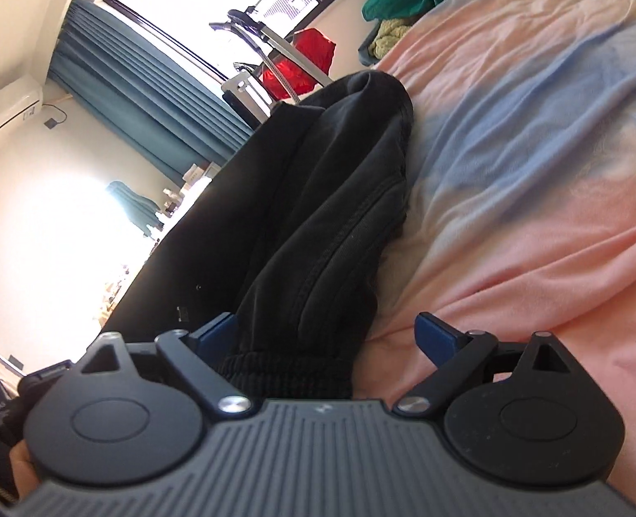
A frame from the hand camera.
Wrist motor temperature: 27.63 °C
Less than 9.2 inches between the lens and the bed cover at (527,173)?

Yes

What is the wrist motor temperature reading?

The wrist motor temperature reads 27.63 °C.

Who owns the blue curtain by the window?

Can't tell from the photo

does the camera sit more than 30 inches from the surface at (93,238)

Yes

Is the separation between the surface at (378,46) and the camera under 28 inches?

No

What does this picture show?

A robot gripper is in front of a black garment lying on a pink and blue bed cover, in a bright room with a blue curtain by the window.

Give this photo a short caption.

Dark clothing on a bed

